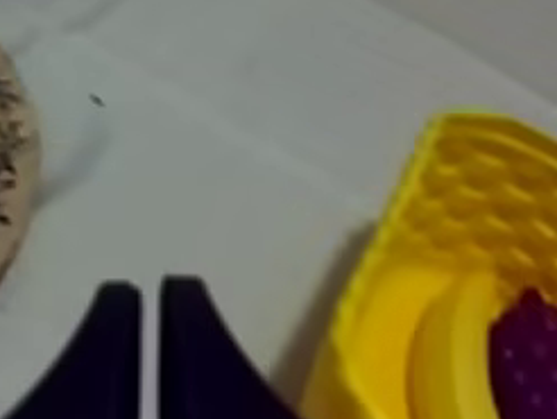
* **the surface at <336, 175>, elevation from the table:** 0 inches
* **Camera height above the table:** 13 inches
